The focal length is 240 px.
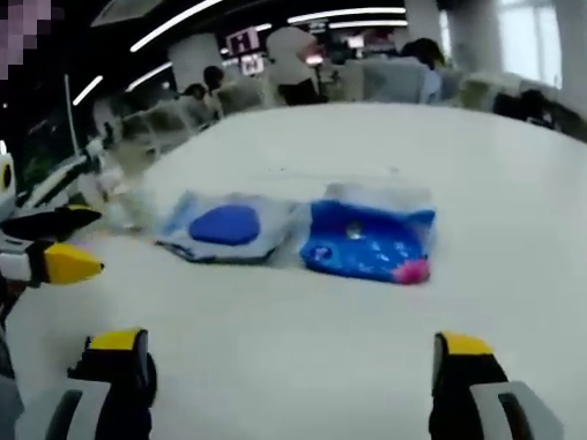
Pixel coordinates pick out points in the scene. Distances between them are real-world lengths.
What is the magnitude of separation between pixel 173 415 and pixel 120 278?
221 millimetres

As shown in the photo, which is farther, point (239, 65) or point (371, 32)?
point (371, 32)

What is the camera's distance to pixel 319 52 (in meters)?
2.60

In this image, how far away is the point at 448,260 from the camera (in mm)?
213

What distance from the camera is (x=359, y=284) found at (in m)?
0.22

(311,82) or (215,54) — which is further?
(215,54)

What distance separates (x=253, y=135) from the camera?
67.8 cm

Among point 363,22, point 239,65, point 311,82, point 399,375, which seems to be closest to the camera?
point 399,375

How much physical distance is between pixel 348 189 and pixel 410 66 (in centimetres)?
134.5

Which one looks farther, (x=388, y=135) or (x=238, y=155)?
(x=238, y=155)

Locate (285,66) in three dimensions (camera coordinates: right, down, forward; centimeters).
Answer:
(-7.3, -169.7, 232.1)

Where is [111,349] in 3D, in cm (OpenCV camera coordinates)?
(-7.2, 5.1, 6.7)

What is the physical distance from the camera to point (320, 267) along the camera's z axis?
235 millimetres

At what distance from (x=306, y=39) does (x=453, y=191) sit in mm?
2606

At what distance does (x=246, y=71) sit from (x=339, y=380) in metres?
3.70

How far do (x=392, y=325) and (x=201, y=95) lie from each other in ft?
7.61

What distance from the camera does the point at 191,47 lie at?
13.284ft

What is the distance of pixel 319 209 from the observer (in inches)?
9.68

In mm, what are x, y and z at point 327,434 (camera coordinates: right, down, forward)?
(24, 144, 116)

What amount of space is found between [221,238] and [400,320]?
221mm

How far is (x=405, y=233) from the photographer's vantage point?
0.751 feet

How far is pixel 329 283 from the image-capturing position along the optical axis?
0.22 m

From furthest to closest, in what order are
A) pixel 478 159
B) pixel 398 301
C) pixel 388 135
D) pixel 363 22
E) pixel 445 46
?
pixel 363 22 → pixel 445 46 → pixel 388 135 → pixel 478 159 → pixel 398 301
